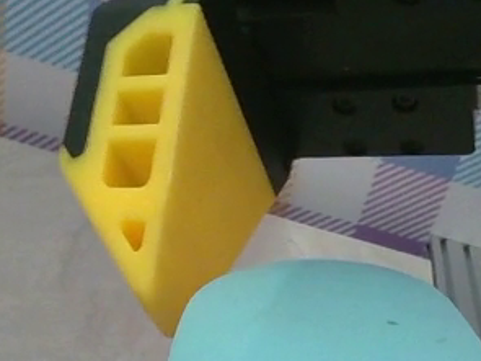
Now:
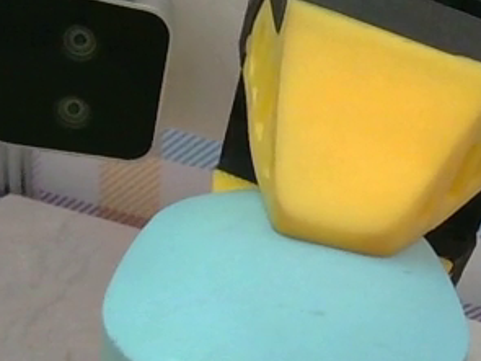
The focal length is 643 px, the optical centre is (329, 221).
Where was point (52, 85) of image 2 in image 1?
moved
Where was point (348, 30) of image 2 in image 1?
moved
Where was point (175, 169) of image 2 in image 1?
[21, 64]
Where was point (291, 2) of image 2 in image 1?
moved
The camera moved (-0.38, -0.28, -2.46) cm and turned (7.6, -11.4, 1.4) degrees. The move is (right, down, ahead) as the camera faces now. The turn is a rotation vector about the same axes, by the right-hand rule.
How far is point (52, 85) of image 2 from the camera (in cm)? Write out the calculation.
Same point in image 1: it moved, so can't triangulate
Estimated depth ~ 14.9 cm
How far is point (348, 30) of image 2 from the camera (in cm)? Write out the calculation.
Same point in image 1: it moved, so can't triangulate
Estimated depth ~ 9.0 cm
